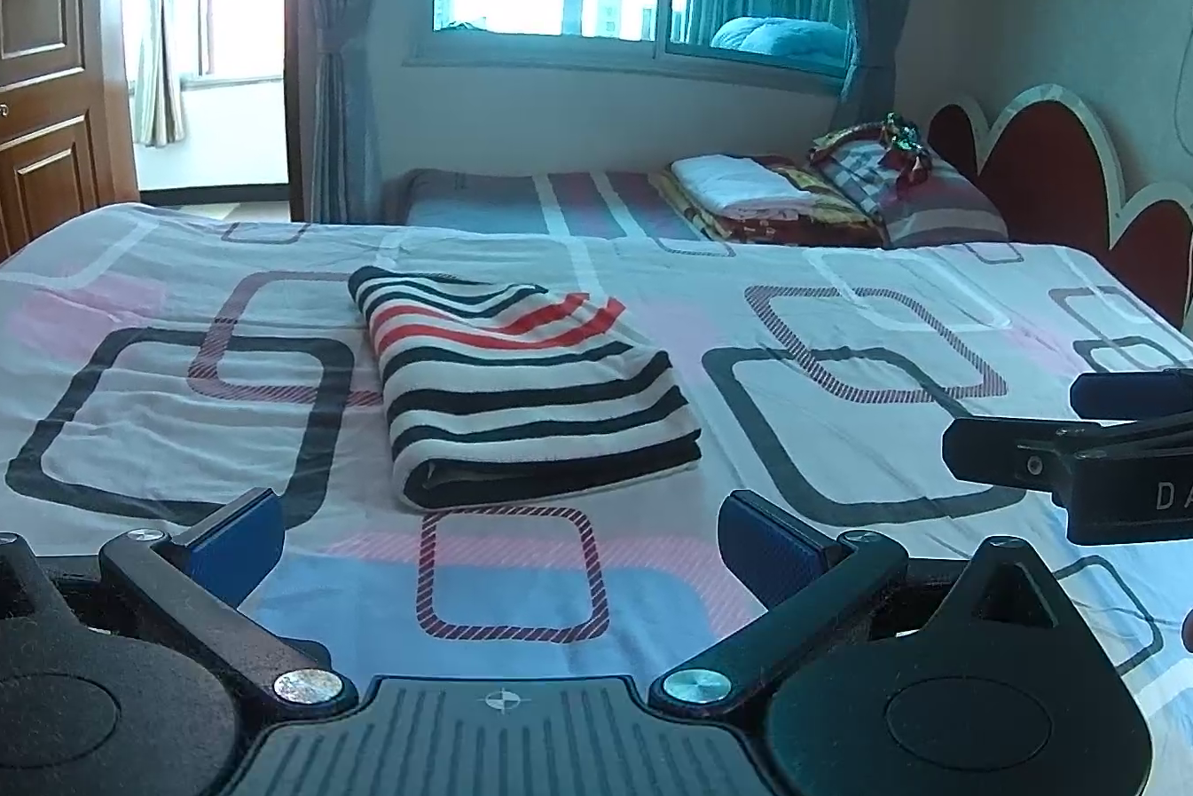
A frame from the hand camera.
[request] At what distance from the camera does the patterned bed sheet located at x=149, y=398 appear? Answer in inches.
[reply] 20 inches
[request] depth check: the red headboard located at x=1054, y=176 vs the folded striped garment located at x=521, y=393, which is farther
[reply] The red headboard
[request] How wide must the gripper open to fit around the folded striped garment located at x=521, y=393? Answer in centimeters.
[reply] 22 centimeters
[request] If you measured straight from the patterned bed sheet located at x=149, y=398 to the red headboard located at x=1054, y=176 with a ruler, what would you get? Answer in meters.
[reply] 2.36 meters
